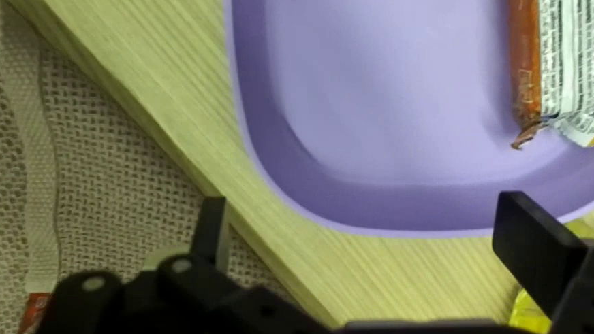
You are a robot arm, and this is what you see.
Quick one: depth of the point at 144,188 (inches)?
I'd estimate 9.7 inches.
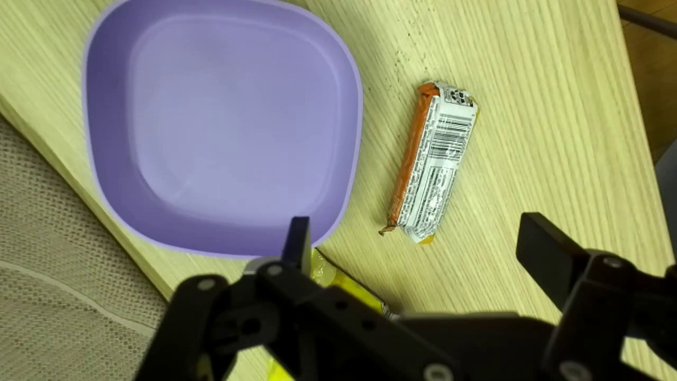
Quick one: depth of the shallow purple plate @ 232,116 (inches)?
I'd estimate 11.3 inches.
